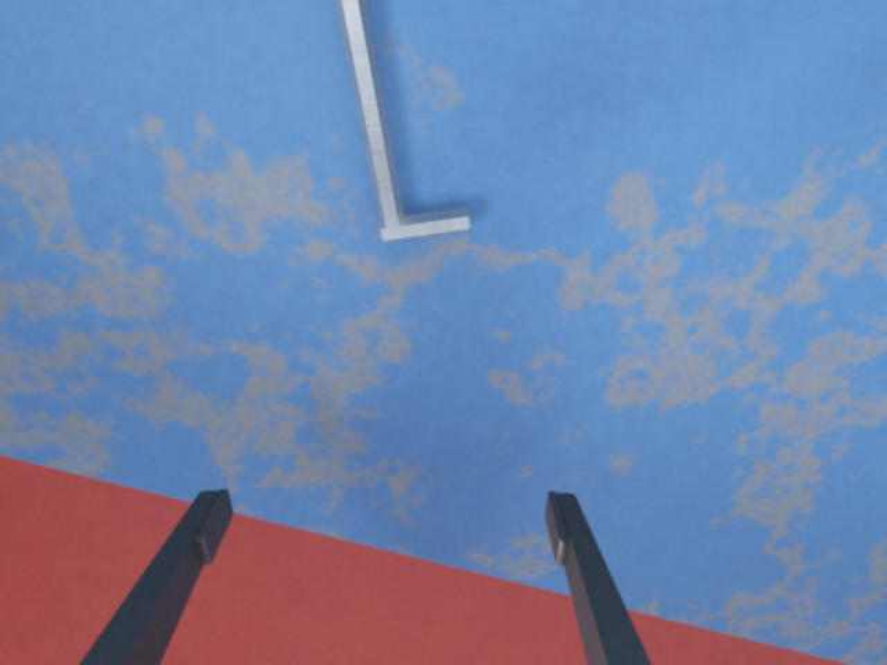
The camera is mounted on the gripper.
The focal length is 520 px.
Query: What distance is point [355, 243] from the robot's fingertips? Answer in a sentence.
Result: It measures 10.3 centimetres.
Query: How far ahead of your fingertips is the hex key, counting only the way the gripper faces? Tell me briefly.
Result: About 8.6 centimetres along the axis.
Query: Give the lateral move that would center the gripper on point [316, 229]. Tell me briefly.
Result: 3.2 centimetres to the left.
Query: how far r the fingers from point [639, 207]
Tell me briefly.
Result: roughly 13.8 centimetres
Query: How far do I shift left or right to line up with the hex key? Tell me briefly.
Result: Looks like 0.6 centimetres to the left.
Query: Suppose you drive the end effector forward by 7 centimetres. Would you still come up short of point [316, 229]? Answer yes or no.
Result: yes
